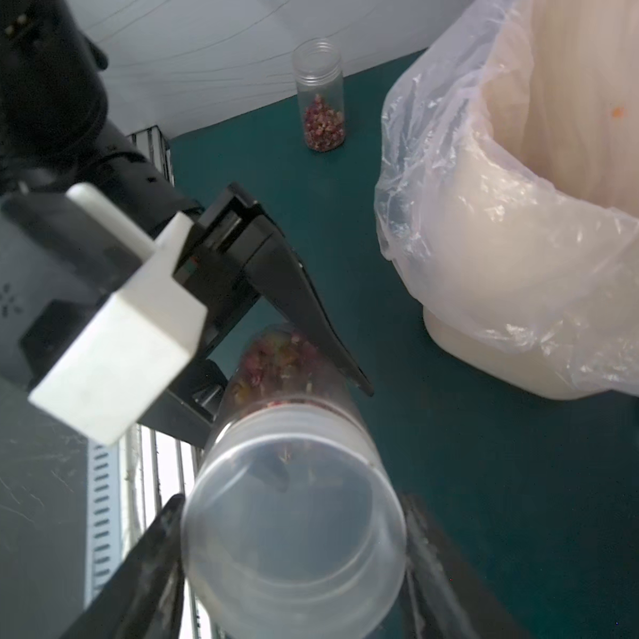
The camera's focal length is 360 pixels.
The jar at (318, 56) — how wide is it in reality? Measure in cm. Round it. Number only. 6
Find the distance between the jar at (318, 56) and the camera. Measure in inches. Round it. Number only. 19
